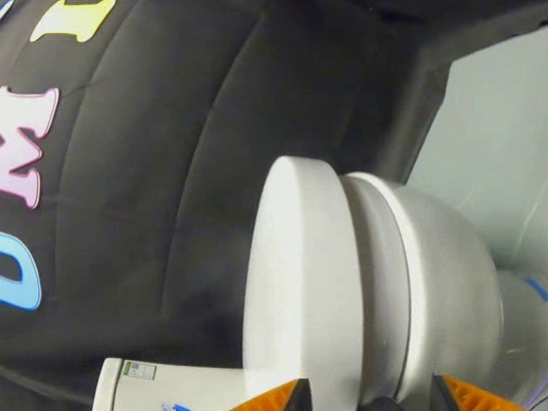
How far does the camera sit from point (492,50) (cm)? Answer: 60.9 cm
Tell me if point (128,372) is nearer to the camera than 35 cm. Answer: no
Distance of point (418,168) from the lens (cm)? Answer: 85.9 cm
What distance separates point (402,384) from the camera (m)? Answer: 0.136 m
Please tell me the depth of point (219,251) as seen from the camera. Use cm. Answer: 92.8 cm
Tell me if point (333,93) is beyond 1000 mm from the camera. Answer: no
